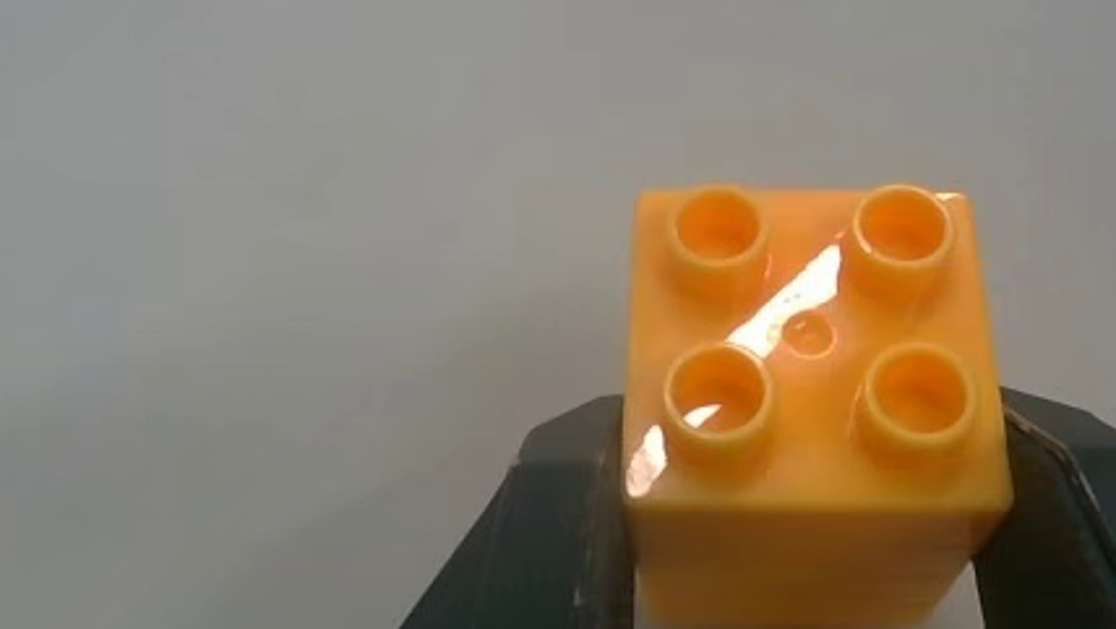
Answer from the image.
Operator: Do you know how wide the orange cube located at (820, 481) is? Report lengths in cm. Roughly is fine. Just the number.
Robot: 3
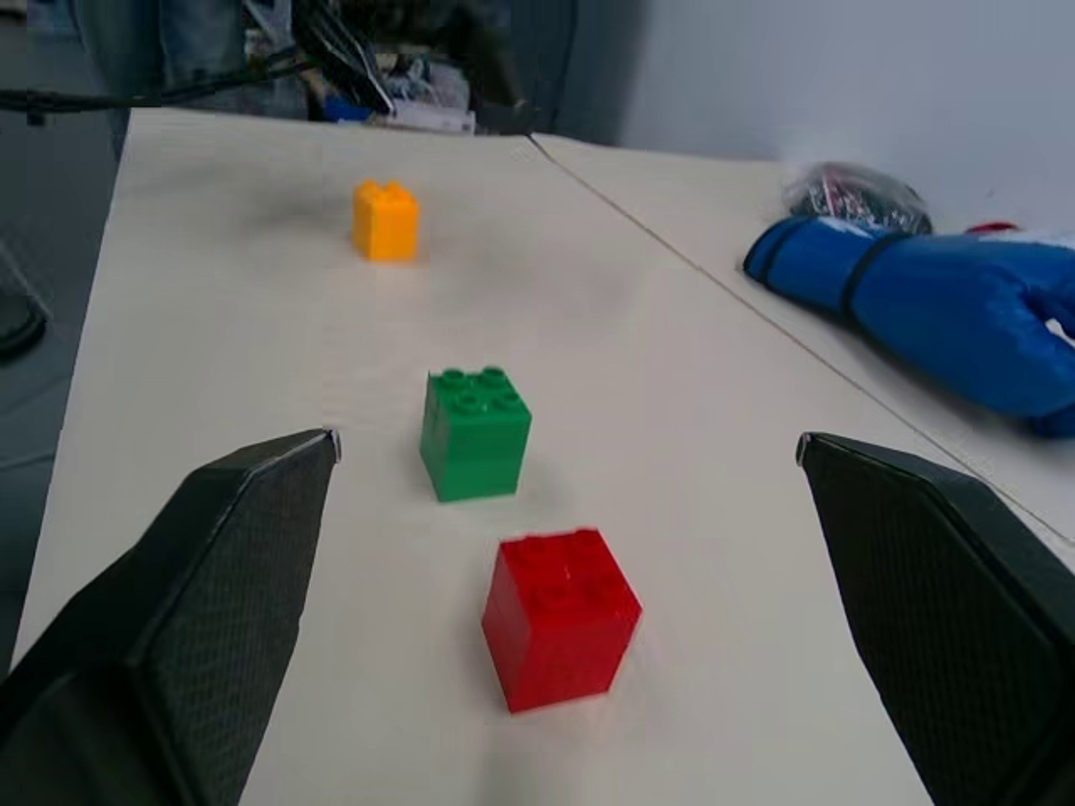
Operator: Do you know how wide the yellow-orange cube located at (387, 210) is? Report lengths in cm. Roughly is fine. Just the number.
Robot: 4
